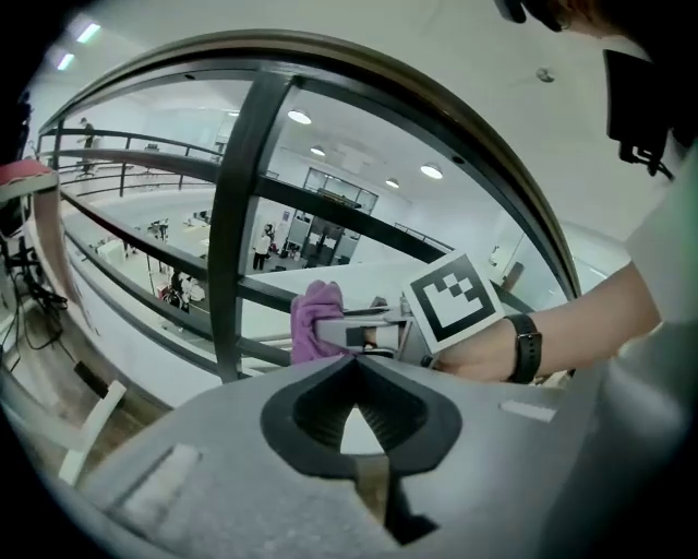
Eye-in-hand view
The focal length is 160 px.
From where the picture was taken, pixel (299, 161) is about 20.9 feet away.
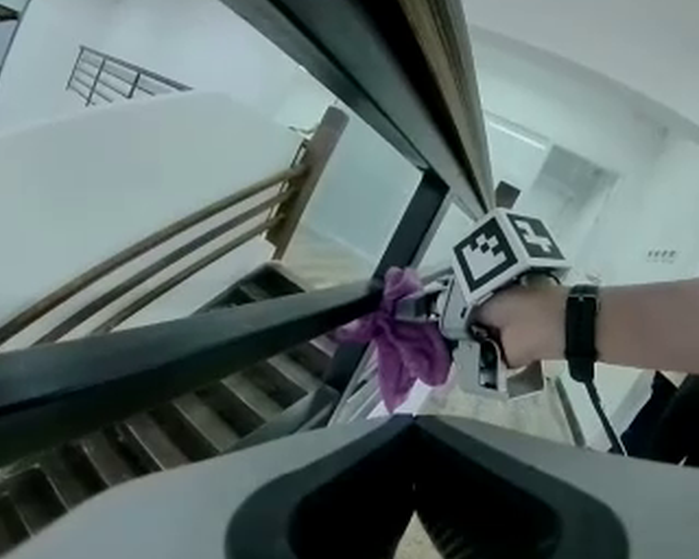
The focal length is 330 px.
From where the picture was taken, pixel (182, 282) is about 6.6 feet away.
